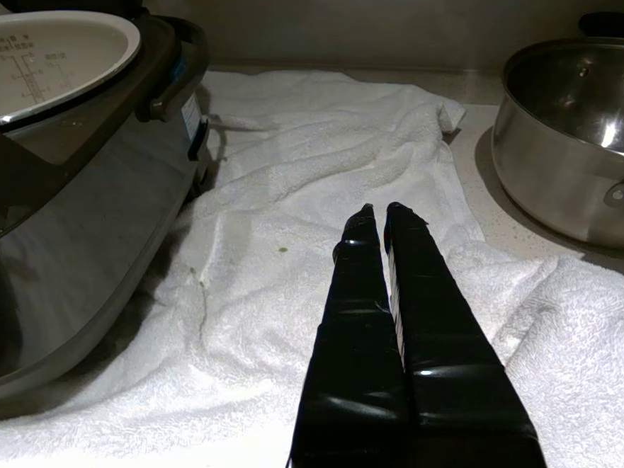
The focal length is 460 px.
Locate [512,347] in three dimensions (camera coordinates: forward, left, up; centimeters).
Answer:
(30.3, -13.8, -7.8)

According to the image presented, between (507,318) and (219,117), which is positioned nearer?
(507,318)

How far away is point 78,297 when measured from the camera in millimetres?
296

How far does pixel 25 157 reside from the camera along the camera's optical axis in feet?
0.784

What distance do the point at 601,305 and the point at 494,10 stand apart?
1.404 feet

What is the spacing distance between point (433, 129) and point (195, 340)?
33.0cm

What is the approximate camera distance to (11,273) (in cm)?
25.0

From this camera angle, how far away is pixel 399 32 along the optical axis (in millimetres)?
603

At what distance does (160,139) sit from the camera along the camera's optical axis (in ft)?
1.216

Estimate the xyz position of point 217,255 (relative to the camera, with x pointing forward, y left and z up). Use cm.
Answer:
(39.7, 7.9, -1.8)

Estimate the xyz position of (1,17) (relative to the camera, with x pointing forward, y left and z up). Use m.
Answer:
(0.426, 0.270, 0.189)

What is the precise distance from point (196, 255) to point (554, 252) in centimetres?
31.1

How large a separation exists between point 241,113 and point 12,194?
0.351 m

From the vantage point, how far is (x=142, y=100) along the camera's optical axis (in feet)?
1.055

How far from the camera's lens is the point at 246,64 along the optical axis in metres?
0.652

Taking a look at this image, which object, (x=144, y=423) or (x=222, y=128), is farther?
(x=222, y=128)

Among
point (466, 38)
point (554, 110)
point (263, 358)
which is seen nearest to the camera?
point (263, 358)

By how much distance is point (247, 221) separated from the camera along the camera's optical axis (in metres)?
0.421

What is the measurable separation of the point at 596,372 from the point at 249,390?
22.2 centimetres

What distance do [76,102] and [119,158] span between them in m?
0.042

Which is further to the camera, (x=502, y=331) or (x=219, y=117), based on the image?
(x=219, y=117)

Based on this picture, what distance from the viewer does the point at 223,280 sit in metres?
0.378

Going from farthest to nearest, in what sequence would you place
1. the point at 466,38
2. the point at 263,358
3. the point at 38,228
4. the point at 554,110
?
the point at 466,38 → the point at 554,110 → the point at 263,358 → the point at 38,228
